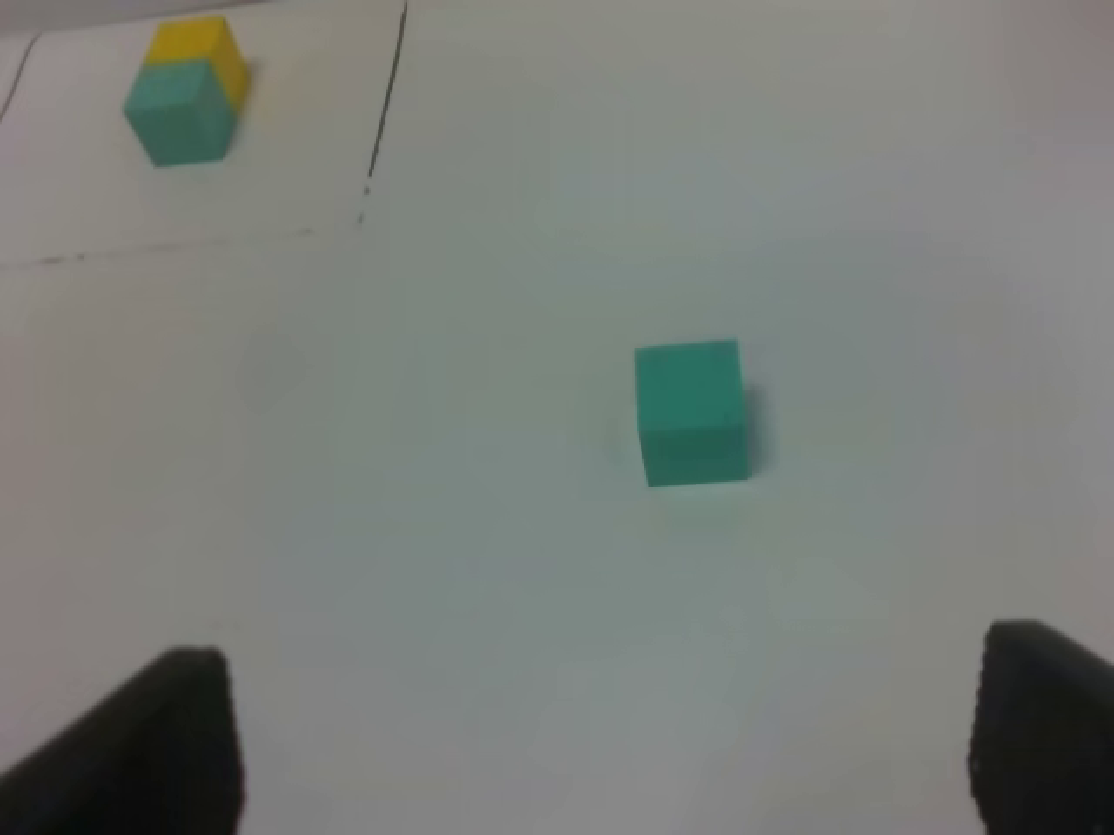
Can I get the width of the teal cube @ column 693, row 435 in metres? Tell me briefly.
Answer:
Roughly 0.039 m.
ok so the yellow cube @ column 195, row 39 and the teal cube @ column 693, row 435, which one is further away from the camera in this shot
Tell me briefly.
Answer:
That would be the yellow cube.
